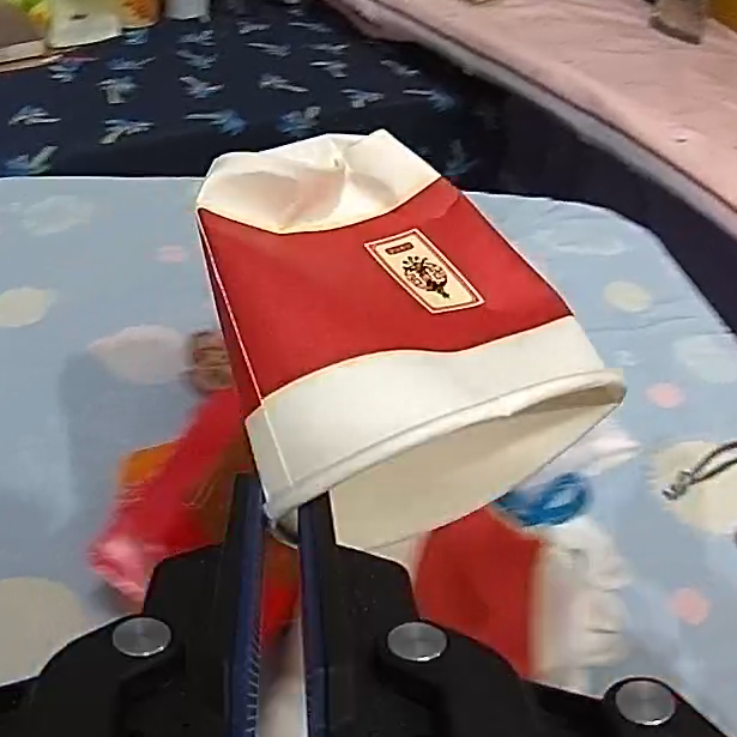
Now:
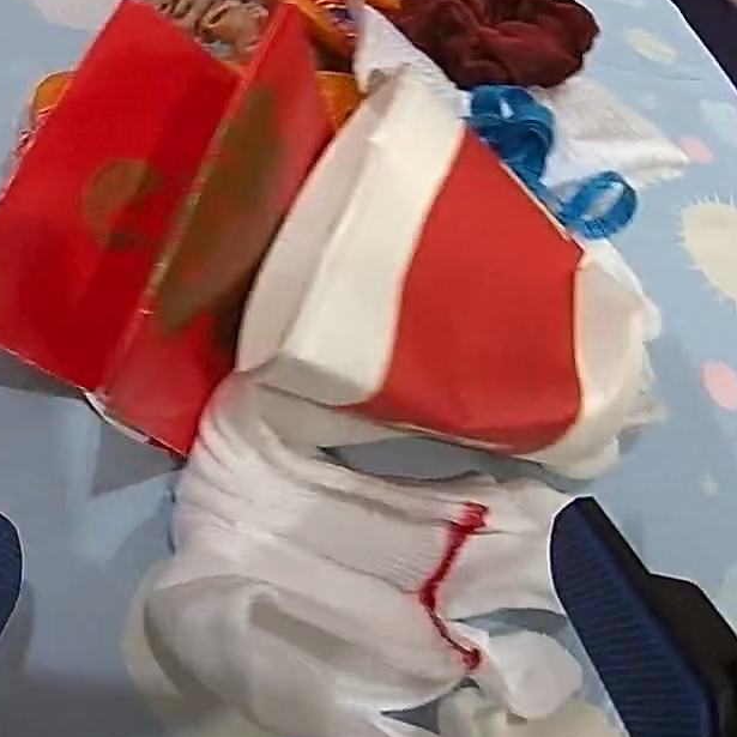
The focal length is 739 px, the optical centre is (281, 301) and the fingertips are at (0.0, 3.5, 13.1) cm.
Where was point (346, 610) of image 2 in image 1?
out of view
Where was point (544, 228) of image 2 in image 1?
[508, 534]
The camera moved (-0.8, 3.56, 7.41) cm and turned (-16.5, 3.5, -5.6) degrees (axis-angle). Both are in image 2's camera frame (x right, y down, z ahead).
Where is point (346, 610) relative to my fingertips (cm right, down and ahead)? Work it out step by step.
In image 1: out of view, so can't triangulate
Depth by eye ≈ 13.8 cm
Right of the camera ≈ 1.3 cm
Down from the camera ≈ 6.2 cm
From the fingertips = (right, down, depth) - fingertips = (1.3, 6.2, 13.8) - (0.0, 3.5, 13.1) = (1.3, 2.7, 0.7) cm
Between the fingers? no
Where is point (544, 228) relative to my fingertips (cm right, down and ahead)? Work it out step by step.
In image 1: (508, 534)
Lens distortion: too large to triangulate
Depth by eye ≈ 17.0 cm
Right of the camera ≈ 6.4 cm
Down from the camera ≈ -1.8 cm
From the fingertips = (right, down, depth) - fingertips = (6.4, -1.8, 17.0) - (0.0, 3.5, 13.1) = (6.4, -5.3, 3.9) cm
Between the fingers? no
